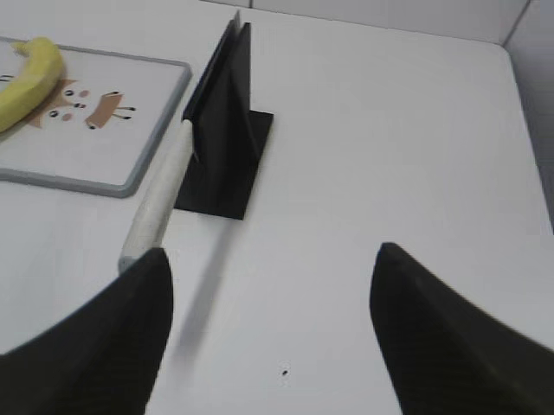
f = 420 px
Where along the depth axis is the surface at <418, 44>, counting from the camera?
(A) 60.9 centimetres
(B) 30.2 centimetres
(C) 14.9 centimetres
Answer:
(A)
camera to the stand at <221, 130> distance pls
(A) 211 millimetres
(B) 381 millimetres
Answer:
(B)
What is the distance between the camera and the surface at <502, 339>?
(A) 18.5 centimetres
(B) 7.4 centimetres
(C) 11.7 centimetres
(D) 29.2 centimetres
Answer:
(B)
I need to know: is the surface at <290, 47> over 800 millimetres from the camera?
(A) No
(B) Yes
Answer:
(A)
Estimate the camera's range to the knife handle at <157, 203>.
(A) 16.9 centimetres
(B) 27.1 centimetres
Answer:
(B)
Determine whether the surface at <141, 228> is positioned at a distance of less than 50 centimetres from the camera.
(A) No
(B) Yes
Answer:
(B)
